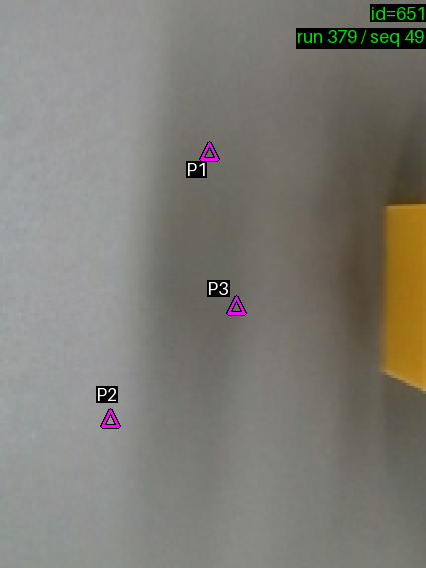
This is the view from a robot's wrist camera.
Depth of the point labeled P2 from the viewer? 27.2 centimeters.
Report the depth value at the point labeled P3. 27.8 centimeters.
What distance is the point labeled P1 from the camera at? 27.2 centimeters.
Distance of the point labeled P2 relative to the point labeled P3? 6.1 centimeters.
